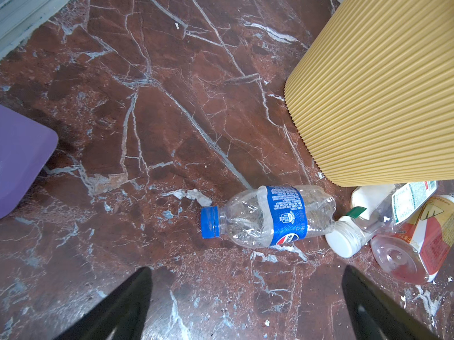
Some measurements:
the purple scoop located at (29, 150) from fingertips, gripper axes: left by 17.9 cm; up by 3.0 cm; forward by 8.9 cm
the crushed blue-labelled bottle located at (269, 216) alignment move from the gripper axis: right by 2.6 cm; down by 4.5 cm
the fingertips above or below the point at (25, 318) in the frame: above
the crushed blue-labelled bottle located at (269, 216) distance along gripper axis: 9.8 cm
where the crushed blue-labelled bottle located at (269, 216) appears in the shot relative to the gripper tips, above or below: above
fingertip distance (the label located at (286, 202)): 12.7 cm
